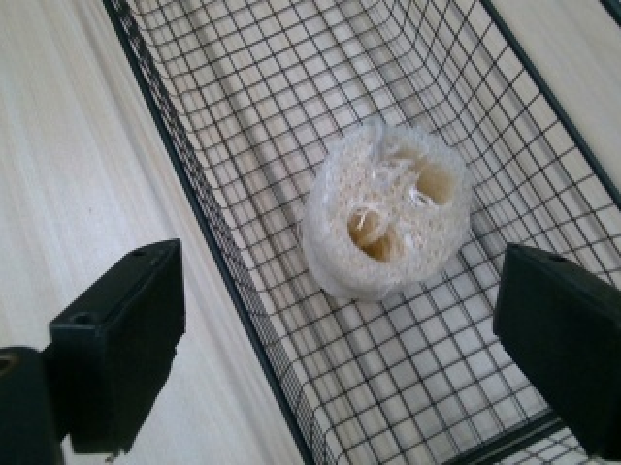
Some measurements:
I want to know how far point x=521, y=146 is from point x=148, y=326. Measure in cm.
23.7
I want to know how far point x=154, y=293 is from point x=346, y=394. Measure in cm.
16.6
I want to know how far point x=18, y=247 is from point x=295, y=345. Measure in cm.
17.0
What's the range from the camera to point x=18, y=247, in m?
0.238
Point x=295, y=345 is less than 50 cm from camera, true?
Yes
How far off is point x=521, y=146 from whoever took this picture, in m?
0.246
